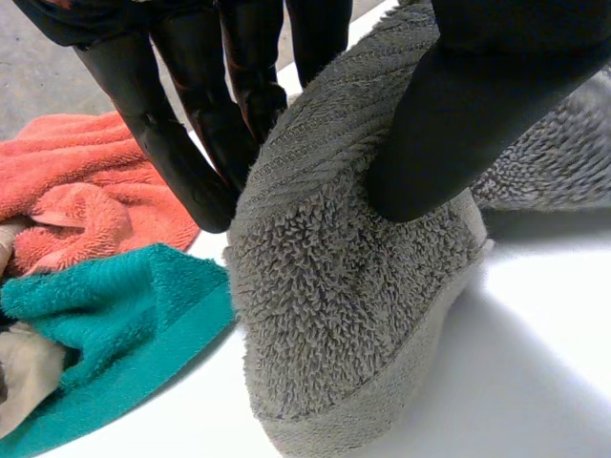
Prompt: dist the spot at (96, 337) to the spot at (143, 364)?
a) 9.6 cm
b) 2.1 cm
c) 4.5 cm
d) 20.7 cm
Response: c

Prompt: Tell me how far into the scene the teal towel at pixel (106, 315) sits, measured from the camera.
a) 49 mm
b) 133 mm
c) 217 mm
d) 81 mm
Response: c

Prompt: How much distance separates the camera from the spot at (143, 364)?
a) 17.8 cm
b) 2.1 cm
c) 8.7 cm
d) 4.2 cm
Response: a

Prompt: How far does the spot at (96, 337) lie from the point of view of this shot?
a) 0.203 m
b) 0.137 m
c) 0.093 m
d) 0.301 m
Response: a

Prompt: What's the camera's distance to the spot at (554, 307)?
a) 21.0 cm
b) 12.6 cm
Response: b

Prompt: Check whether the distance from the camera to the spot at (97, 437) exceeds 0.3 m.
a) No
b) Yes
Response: a

